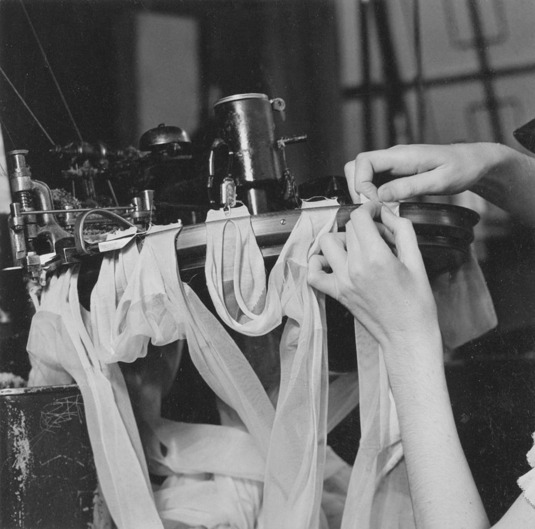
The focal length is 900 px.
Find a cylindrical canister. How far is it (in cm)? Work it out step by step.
Location: (250, 142)
Opposite edges: (243, 93), (260, 211)
Span in the image = √((260 - 243)² + (211 - 93)²) = 119 px
Physical span ≈ 11.5 cm
Depth = focal length × physical span / span in the image = 900 × 11.5 / 119 = 87.0 cm
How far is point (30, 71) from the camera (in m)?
0.96
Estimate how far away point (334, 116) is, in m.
1.18
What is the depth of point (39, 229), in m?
0.79
